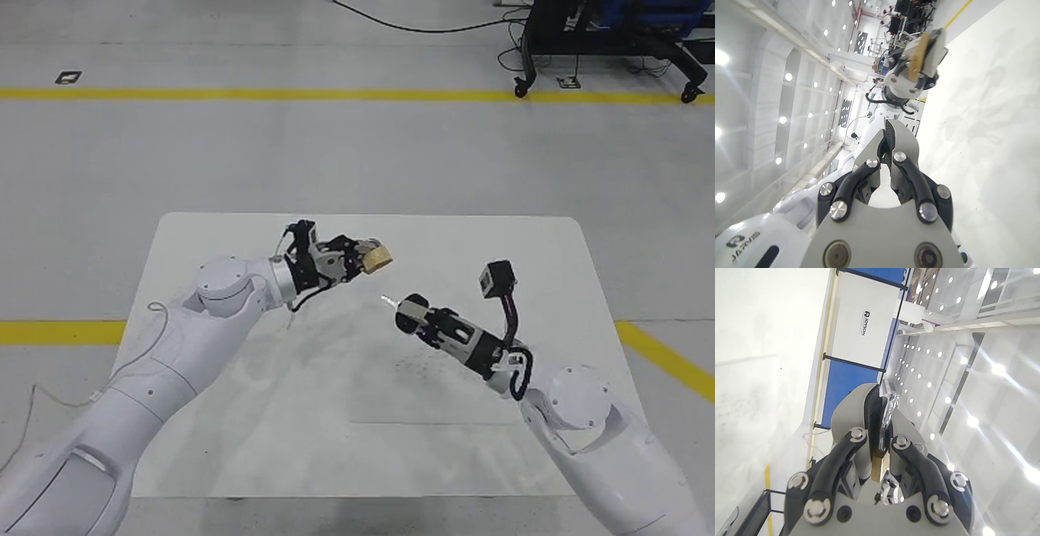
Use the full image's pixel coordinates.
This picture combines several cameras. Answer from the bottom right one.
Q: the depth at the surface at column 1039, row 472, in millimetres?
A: 5069
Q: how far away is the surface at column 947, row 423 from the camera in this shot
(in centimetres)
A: 922.4
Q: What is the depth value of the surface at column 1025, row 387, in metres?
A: 5.865
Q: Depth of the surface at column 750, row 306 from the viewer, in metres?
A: 0.233
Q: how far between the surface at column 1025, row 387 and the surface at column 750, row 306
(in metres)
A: 8.120
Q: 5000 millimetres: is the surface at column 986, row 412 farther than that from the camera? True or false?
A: true
